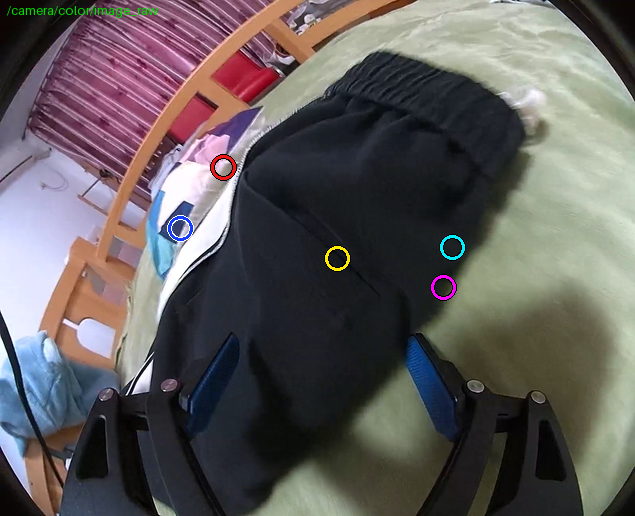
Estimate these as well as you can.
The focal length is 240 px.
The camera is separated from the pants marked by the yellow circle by 11 centimeters.
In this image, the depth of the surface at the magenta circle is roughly 11 centimeters.
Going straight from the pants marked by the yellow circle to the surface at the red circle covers 35 centimeters.
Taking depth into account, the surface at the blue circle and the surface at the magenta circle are 38 centimeters apart.
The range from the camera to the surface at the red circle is 36 centimeters.
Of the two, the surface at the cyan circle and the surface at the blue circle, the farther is the surface at the blue circle.
